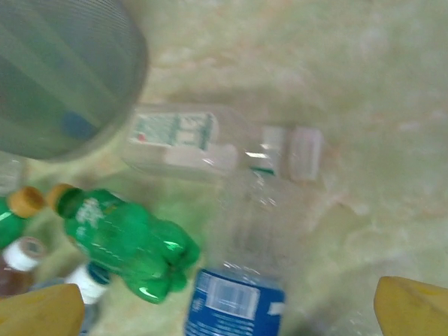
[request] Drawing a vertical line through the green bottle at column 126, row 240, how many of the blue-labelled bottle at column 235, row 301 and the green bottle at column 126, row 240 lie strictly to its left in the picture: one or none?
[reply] none
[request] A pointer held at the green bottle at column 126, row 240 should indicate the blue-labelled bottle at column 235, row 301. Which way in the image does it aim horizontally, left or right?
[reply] right
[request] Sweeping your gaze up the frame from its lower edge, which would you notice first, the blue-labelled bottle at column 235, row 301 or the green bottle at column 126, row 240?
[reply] the blue-labelled bottle
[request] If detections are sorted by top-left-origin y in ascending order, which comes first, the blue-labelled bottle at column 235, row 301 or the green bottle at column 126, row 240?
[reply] the green bottle
